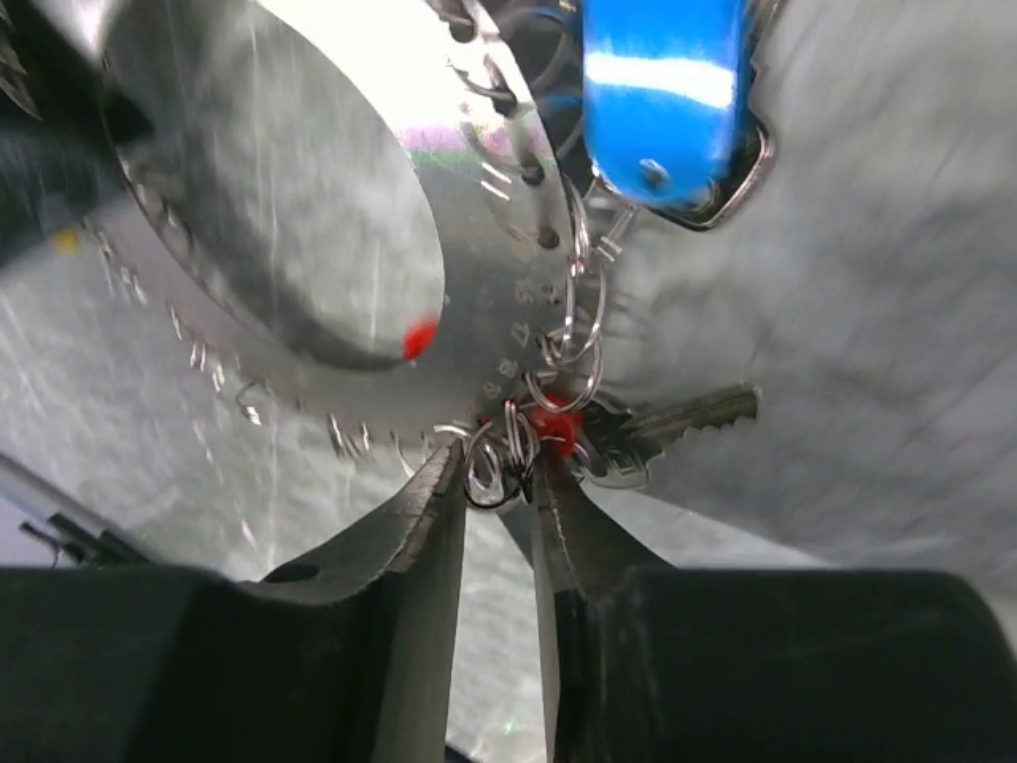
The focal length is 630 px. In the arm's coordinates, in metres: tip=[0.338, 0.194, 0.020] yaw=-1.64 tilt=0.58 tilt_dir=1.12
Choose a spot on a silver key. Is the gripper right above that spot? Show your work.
Silver key: at (676, 422)
Going straight down, the gripper lands at: (501, 452)
Error right in the picture: about 0.038 m
Error up in the picture: about 0.022 m
Picture right, in the arm's axes = (cos(yaw), sin(yaw)) = (cos(-1.64), sin(-1.64)) = (-0.069, -0.998)
Picture up, in the arm's axes = (-sin(yaw), cos(yaw)) = (0.998, -0.069)
Move = error right * picture right + error up * picture up = 0.038 * (-0.069, -0.998) + 0.022 * (0.998, -0.069) = (0.019, -0.039) m
Target = tip + move = (0.338, 0.194) + (0.019, -0.039) = (0.357, 0.155) m
Length of the move = sqrt(0.019^2 + (-0.039)^2) = 0.043 m
Lined up (within 0.02 m)? 0.043 >= 0.02, so no
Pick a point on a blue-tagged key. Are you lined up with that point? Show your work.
Blue-tagged key: at (665, 96)
Going straight down, the gripper lands at: (501, 452)
Error right in the picture: about 0.030 m
Error up in the picture: about 0.085 m
Picture right, in the arm's axes = (cos(yaw), sin(yaw)) = (cos(-1.64), sin(-1.64)) = (-0.069, -0.998)
Picture up, in the arm's axes = (-sin(yaw), cos(yaw)) = (0.998, -0.069)
Move = error right * picture right + error up * picture up = 0.030 * (-0.069, -0.998) + 0.085 * (0.998, -0.069) = (0.083, -0.036) m
Target = tip + move = (0.338, 0.194) + (0.083, -0.036) = (0.421, 0.158) m
Length of the move = sqrt(0.083^2 + (-0.036)^2) = 0.090 m
Lined up (within 0.02 m)? 0.090 >= 0.02, so no
